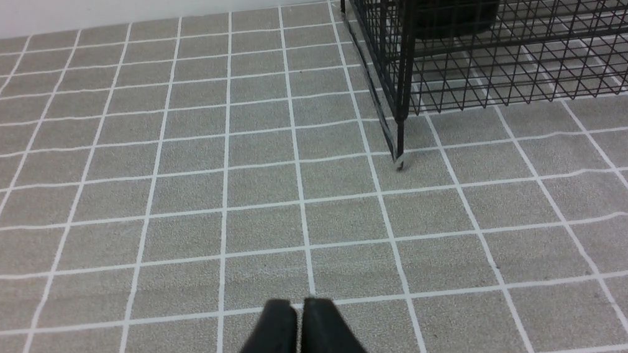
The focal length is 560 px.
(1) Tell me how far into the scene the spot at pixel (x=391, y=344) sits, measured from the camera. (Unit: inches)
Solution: about 10.7in
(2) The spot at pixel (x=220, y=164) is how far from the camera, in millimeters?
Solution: about 382mm
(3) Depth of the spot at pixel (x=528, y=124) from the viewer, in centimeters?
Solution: about 40.4cm
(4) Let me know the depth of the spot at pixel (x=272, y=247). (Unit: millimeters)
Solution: about 321mm
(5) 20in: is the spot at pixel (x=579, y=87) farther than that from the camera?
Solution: nope
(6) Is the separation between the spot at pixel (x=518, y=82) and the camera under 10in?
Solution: nope
